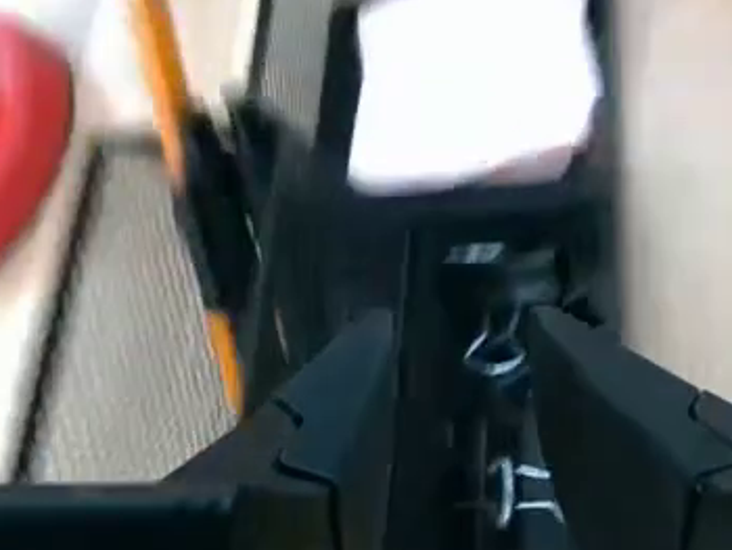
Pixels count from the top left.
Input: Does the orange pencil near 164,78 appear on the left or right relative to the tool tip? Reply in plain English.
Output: To center on the orange pencil near 164,78, the arm must translate left.
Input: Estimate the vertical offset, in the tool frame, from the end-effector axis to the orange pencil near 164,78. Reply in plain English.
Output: Seen from the wrist camera, the orange pencil near 164,78 sits off the gripper axis vertically, at 33 millimeters up.
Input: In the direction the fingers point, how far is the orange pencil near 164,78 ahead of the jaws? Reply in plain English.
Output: Only counting the approach direction, the orange pencil near 164,78 is forward of the fingertip plane by 48 millimeters.
